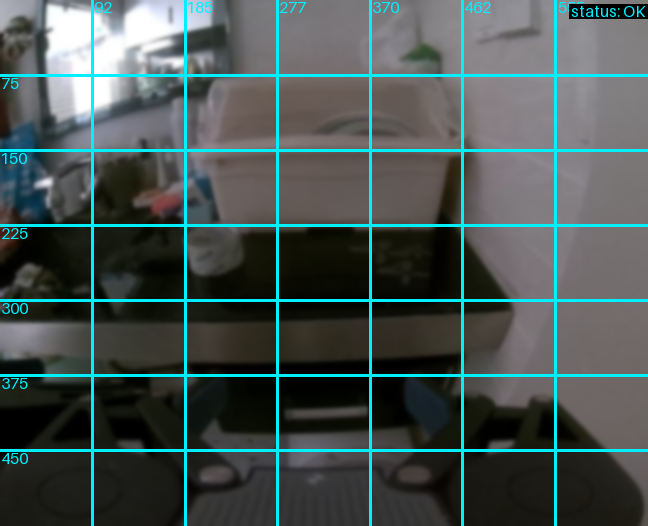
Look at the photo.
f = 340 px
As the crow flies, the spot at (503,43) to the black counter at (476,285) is 34cm.
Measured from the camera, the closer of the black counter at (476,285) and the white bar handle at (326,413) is the black counter.
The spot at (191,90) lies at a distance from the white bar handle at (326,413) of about 75cm.
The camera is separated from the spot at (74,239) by 60cm.
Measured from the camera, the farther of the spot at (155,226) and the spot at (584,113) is the spot at (155,226).
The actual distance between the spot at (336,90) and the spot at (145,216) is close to 48cm.
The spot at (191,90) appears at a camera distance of 67cm.
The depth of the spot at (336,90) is 56cm.
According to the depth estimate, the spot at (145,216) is 66cm from the camera.
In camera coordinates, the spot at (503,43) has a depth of 33cm.
